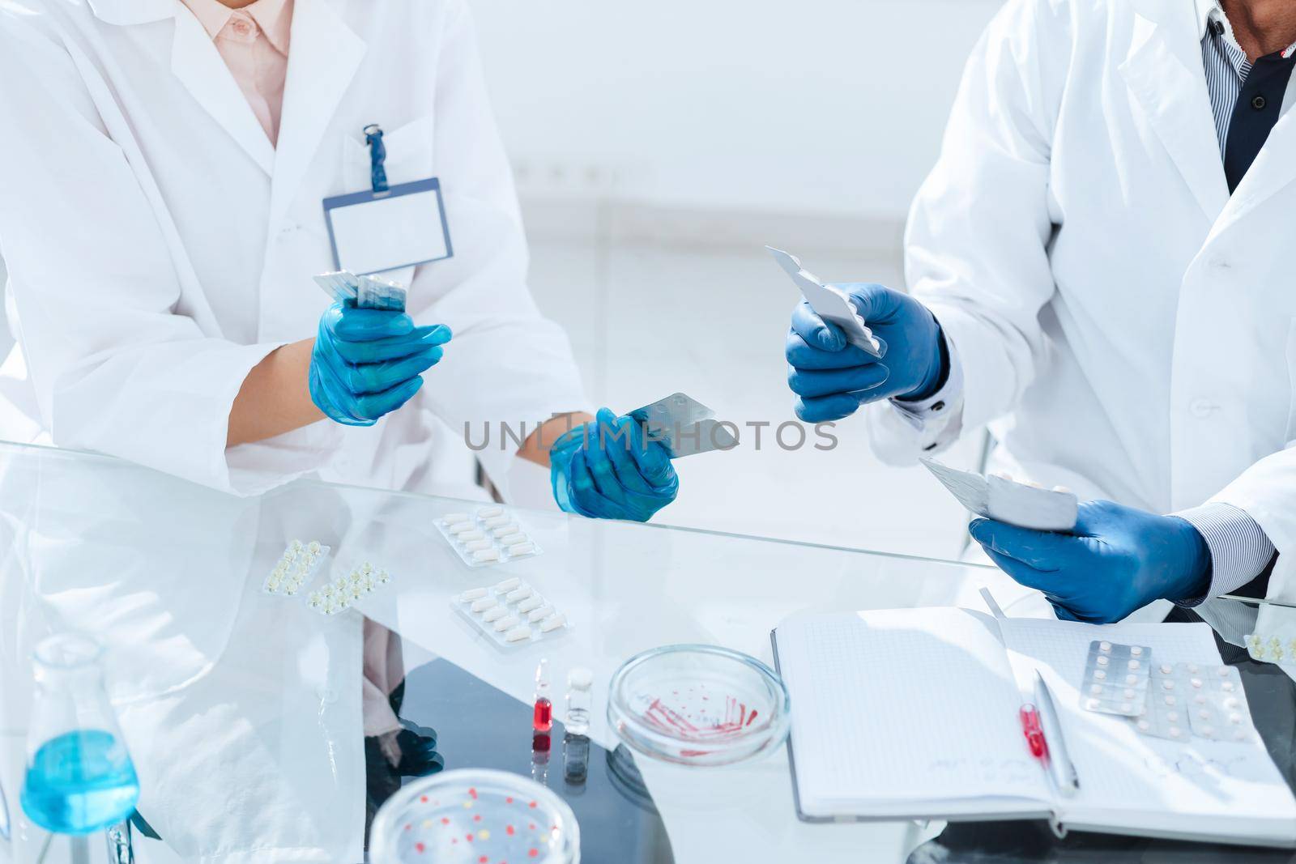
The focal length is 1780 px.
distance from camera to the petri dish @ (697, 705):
1.04 metres.
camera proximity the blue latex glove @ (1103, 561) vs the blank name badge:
The blue latex glove.
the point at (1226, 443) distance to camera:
1.30 metres.
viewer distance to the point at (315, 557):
1.17 metres.
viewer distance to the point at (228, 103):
1.31 metres.
